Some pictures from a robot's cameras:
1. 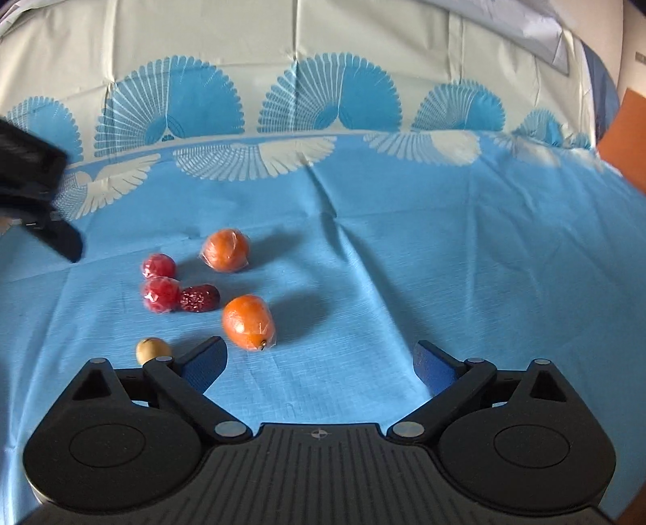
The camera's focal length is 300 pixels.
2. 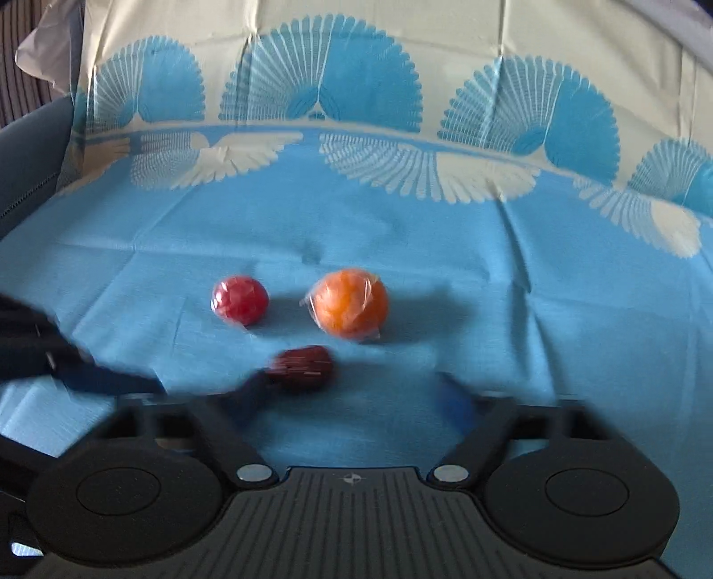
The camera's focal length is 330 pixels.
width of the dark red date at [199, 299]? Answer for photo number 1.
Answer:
roughly 0.8 in
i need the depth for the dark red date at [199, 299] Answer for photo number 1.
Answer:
It's 8.6 in away.
